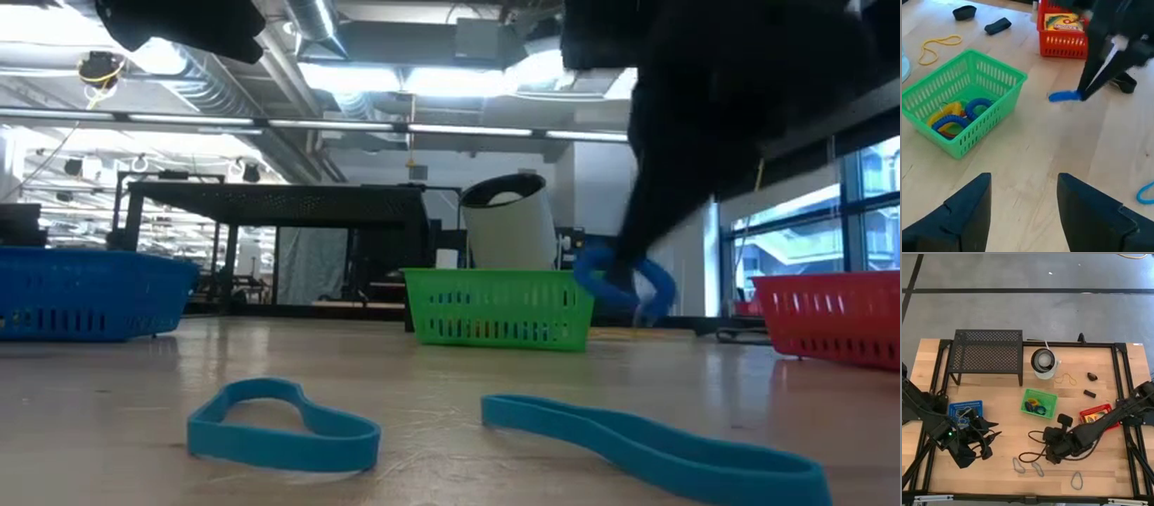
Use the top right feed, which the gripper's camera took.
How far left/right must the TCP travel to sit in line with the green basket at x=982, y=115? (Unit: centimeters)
Left by 3 cm.
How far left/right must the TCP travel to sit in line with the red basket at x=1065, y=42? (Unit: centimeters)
Right by 10 cm.
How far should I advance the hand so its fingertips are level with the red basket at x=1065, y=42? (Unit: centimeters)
37 cm.
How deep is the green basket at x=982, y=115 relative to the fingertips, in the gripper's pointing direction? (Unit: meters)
0.19 m.
